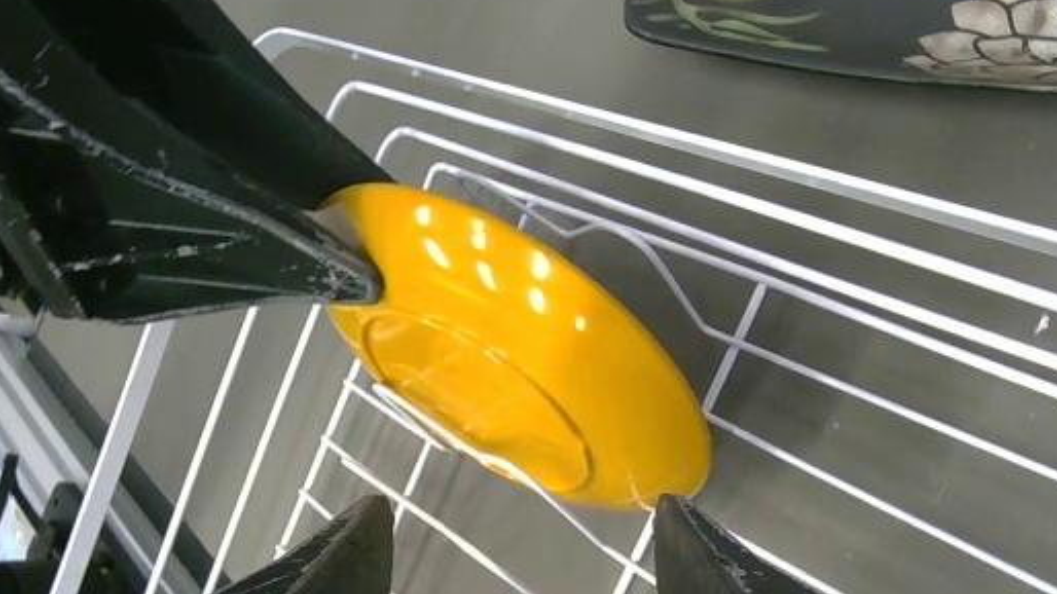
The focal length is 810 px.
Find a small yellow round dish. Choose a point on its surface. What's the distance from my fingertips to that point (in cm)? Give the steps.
Where the fingertips would meet: at (522, 513), depth: about 14.9 cm
Small yellow round dish: at (490, 333), depth: about 21.3 cm
Ahead = object depth - fingertip depth = 21.3 - 14.9 = 6.4 cm
Right of the fingertips: about -1.0 cm
Down from the fingertips: about -3.8 cm
Distance = sqrt(ahead^2 + right^2 + down^2) = sqrt(6.4^2 + (-1.0)^2 + (-3.8)^2) = 7.5 cm
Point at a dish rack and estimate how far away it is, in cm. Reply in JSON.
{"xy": [951, 401], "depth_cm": 26.0}
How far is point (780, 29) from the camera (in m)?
0.291
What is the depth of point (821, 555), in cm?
27.7
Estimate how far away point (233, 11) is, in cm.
51.8
